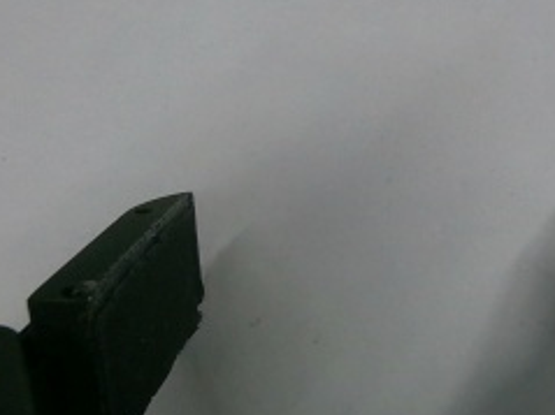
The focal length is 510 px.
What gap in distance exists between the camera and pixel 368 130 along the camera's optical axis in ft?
0.406

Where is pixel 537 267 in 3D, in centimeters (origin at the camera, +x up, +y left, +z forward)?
(-1.3, -5.7, 10.3)

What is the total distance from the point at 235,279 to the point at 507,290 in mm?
59

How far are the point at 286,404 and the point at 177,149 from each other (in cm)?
6.6

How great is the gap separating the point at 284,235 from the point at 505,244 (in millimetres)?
49

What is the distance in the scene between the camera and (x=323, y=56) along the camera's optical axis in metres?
0.136

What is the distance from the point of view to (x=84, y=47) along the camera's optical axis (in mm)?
148

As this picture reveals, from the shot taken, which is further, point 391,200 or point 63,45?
point 63,45

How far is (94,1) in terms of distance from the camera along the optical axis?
6.12 inches

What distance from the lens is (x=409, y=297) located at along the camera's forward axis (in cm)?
10.5

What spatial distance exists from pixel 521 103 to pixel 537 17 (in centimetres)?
3.2

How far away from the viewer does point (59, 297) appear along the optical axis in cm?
6.4

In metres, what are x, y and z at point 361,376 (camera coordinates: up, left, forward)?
(-0.034, -0.017, 0.100)

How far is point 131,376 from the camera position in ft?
0.236

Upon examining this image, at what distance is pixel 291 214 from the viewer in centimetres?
11.7

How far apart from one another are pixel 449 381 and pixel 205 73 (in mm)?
98

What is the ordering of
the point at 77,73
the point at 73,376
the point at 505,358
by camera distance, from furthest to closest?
the point at 77,73, the point at 505,358, the point at 73,376

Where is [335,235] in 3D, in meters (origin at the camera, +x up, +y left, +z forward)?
(-0.006, -0.013, 0.113)

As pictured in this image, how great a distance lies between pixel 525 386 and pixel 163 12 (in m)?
0.135

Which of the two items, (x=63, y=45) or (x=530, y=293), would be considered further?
(x=63, y=45)

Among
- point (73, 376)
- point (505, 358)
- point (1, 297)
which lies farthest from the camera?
point (1, 297)

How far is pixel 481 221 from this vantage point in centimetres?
10.9
